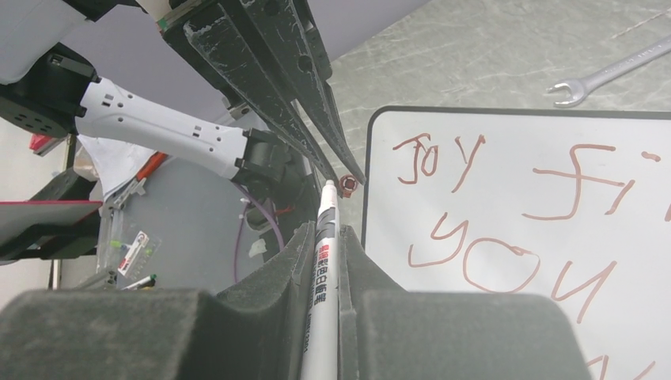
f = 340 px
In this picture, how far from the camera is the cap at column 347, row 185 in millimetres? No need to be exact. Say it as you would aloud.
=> Two hundred thirteen millimetres.
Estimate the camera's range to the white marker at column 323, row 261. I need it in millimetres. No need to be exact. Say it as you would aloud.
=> One hundred nineteen millimetres.
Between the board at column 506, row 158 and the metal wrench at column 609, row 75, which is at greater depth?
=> The metal wrench.
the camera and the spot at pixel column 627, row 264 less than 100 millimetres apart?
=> Nope.
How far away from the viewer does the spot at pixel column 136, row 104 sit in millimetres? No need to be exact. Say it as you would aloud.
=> Four hundred twenty-three millimetres.
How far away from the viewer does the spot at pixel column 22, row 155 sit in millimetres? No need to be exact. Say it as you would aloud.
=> One thousand nine hundred four millimetres.
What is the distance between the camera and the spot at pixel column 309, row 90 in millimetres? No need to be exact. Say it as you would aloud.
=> One hundred eighty-eight millimetres.
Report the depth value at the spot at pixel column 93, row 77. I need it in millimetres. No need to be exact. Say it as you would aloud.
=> Four hundred three millimetres.
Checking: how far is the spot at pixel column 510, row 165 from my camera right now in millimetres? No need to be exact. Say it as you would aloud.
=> Three hundred five millimetres.
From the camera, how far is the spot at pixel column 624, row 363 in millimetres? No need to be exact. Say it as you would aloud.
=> Two hundred eighty millimetres.
